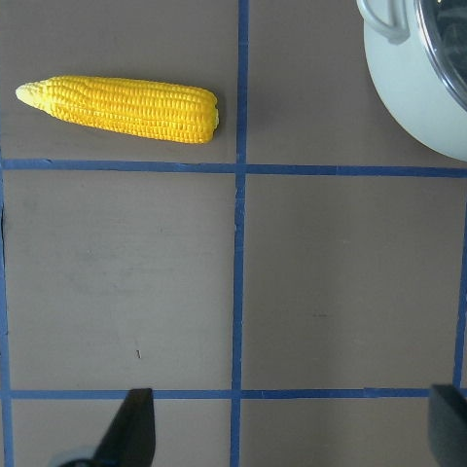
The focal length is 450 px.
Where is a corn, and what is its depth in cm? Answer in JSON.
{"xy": [120, 109], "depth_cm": 39.7}
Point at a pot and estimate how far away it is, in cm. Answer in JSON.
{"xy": [425, 107], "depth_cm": 36.2}
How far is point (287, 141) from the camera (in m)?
0.451
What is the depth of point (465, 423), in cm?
12.0
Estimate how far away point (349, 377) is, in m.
0.483
